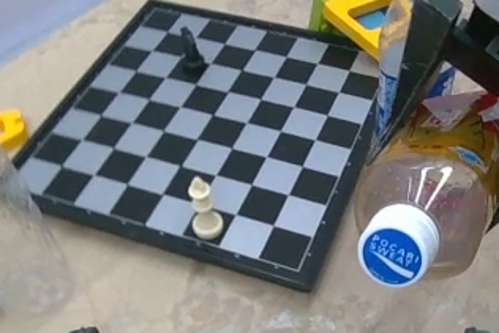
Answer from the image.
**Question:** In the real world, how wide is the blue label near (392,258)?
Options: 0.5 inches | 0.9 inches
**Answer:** 0.9 inches

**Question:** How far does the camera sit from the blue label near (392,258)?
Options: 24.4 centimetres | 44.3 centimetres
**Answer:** 24.4 centimetres

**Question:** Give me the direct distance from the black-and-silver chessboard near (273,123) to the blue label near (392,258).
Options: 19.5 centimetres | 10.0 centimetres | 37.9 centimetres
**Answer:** 37.9 centimetres

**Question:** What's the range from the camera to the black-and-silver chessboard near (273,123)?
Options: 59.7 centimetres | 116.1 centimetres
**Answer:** 59.7 centimetres

